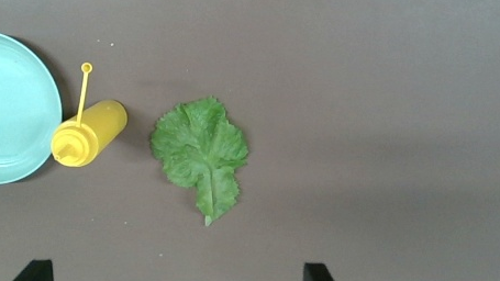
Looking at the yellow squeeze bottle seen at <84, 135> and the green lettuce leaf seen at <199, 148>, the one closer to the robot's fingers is the yellow squeeze bottle.
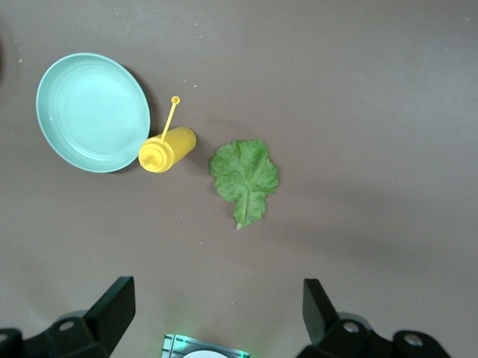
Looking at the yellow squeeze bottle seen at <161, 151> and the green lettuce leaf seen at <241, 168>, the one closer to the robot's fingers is the yellow squeeze bottle.
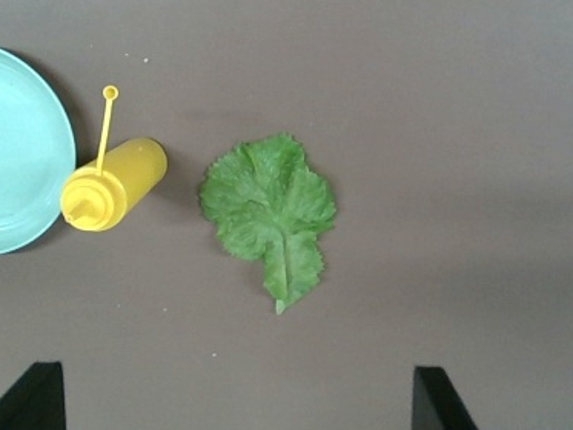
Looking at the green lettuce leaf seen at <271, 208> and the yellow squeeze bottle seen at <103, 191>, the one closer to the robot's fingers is the yellow squeeze bottle.
